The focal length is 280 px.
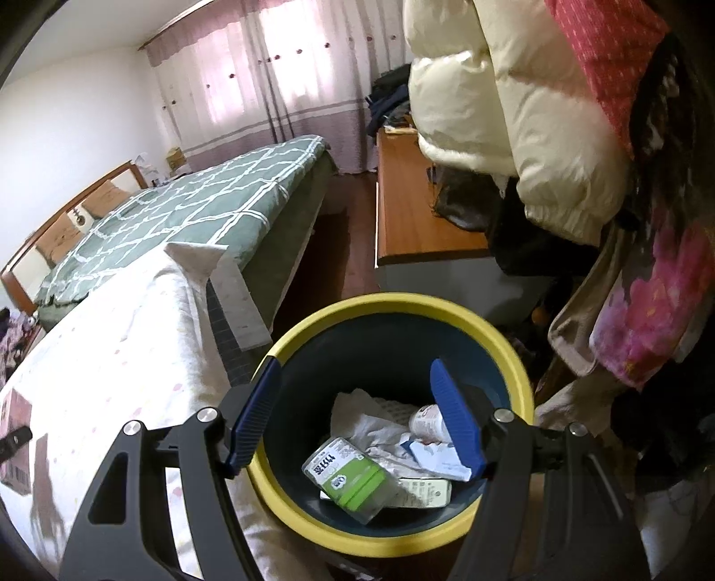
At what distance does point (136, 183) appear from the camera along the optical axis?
6.923ft

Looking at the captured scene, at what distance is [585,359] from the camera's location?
20.5 cm

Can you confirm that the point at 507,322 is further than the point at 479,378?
Yes

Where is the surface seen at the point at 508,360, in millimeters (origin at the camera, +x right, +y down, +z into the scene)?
(128, 56, 198)

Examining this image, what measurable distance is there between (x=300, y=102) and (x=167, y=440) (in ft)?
9.979

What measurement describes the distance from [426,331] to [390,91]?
2382mm

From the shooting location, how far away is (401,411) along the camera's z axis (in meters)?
0.337

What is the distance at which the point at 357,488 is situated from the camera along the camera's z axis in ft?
0.565

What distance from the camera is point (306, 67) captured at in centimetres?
202.6

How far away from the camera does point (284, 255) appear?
1.114 m

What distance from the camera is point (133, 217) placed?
1538 millimetres

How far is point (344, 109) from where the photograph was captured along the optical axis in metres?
2.269

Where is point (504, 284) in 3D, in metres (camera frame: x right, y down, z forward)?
(0.341, -0.019, 0.560)

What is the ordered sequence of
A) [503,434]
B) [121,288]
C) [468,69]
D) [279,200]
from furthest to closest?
[279,200]
[121,288]
[468,69]
[503,434]

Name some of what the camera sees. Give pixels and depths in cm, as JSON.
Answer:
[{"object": "wooden cabinet", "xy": [411, 210], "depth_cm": 68.3}, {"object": "cream puffer jacket", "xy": [514, 103], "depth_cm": 14.2}, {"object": "yellow-rimmed dark blue trash bin", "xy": [402, 309], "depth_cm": 27.3}]

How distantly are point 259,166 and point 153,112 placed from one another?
255.2 cm

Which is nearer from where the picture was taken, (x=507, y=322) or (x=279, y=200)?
(x=507, y=322)

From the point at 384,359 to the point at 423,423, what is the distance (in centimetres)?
9.1
